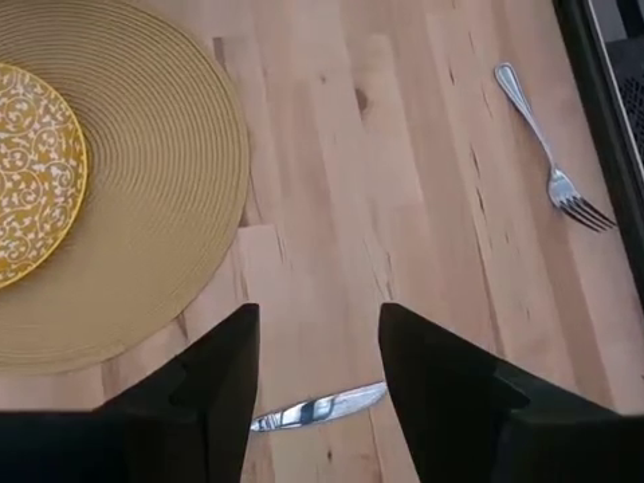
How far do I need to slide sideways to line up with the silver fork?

10.4 inches to the right to line up with the silver fork.

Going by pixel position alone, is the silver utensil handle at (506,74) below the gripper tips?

No.

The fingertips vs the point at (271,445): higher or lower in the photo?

The fingertips are higher in the photo.

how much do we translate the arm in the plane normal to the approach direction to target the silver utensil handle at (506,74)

You'd go 8.6 inches to the right and 2.5 inches up.

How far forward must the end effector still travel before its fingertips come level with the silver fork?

The silver fork: 12.2 inches.

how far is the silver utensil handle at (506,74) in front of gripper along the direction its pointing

Roughly 14.7 inches.

